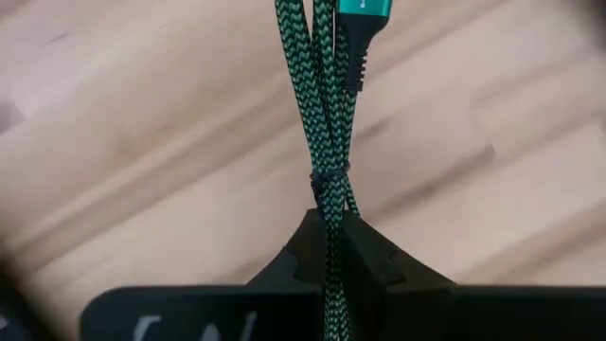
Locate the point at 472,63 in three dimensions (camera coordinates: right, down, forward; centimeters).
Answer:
(8.4, -5.5, 15.3)

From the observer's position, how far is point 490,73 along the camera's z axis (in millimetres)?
154

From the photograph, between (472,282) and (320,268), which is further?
(472,282)

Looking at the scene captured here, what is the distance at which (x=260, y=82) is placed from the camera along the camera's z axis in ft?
0.514

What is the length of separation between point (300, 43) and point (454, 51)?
0.102m

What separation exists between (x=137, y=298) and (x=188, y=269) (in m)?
0.153

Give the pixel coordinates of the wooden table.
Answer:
(142,142)

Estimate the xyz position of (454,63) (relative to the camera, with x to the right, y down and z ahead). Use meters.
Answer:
(0.075, -0.055, 0.153)

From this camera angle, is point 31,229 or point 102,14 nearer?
point 102,14

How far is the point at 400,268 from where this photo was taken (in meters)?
0.066

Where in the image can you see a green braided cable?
(325, 142)

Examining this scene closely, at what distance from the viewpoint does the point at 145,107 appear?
0.524 feet

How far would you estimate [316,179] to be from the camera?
94 millimetres

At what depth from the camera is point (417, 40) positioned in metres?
0.152

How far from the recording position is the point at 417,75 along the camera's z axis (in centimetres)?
15.5

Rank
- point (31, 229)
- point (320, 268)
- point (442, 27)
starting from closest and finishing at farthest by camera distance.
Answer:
point (320, 268) → point (442, 27) → point (31, 229)

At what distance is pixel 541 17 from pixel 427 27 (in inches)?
2.18

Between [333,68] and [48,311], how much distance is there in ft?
0.709

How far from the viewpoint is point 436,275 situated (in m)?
0.064
